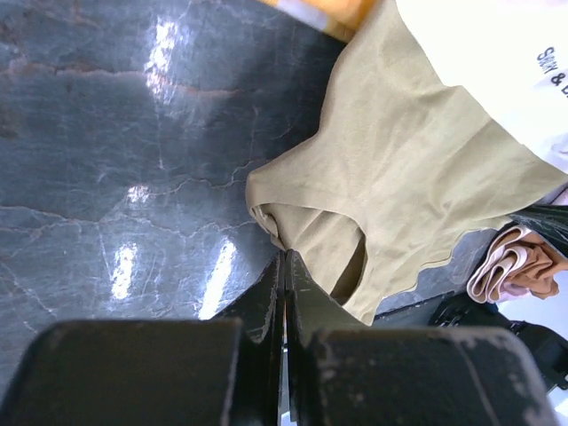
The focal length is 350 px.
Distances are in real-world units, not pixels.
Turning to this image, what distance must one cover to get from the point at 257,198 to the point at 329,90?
54 millimetres

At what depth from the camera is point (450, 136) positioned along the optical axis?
21.1cm

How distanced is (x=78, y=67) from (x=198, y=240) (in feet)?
0.288

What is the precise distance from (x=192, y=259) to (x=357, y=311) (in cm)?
17.2

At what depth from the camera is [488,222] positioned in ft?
1.028

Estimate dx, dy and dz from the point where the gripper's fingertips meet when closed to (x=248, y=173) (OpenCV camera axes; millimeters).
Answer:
(-17, -38, 12)

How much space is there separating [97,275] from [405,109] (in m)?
0.164

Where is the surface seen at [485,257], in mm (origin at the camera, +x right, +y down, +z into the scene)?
(270, 59, 475)

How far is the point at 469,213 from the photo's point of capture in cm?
27.8

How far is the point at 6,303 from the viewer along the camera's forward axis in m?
0.131

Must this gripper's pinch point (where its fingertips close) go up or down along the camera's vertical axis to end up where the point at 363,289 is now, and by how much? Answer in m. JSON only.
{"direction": "down", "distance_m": 0.041}

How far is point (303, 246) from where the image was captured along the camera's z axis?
181mm

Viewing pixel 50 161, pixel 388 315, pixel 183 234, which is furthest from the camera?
pixel 388 315

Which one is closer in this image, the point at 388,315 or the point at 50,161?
the point at 50,161

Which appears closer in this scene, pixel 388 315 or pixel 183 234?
pixel 183 234

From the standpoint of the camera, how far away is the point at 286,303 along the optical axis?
0.303 feet

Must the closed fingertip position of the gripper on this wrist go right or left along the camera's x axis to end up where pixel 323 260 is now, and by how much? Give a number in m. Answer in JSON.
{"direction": "right", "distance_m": 0.022}

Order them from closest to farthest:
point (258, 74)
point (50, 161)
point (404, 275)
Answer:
1. point (50, 161)
2. point (258, 74)
3. point (404, 275)

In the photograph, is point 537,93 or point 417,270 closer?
point 537,93

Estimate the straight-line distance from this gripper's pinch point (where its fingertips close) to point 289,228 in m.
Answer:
0.020

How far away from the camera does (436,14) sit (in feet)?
0.479

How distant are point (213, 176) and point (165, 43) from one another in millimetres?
56

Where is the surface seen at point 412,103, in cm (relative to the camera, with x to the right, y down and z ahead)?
(6.2, -5.6, 17.6)

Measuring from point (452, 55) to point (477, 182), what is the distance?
121 millimetres

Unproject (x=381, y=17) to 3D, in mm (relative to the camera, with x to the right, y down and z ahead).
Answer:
(36, -76, 133)

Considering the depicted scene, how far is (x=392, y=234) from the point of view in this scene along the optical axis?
0.829 ft

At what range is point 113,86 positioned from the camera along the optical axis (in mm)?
110
